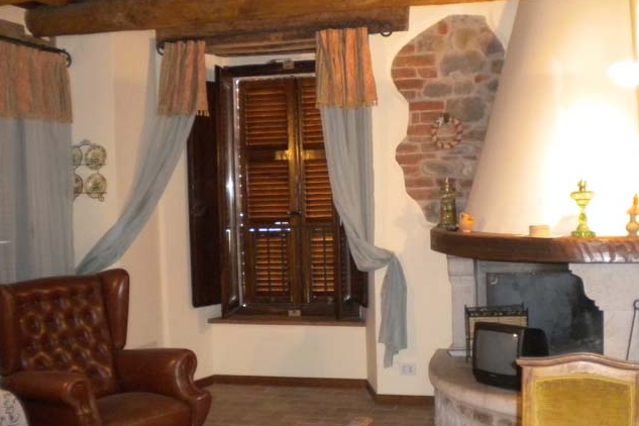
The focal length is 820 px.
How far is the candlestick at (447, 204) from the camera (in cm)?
528.0
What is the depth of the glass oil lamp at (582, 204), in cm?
428.3
